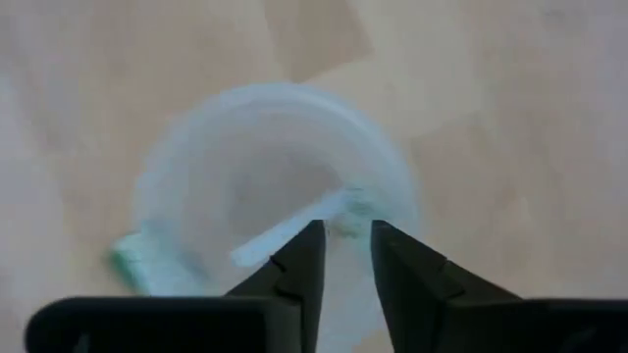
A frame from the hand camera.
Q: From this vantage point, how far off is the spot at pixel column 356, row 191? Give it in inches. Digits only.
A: 6.3
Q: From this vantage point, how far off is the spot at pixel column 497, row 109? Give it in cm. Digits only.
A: 16.2
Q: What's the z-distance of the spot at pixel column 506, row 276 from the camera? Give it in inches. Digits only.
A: 6.3
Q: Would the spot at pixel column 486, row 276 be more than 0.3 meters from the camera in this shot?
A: no
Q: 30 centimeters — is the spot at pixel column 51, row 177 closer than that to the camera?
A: yes
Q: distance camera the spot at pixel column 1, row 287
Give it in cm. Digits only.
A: 17.4
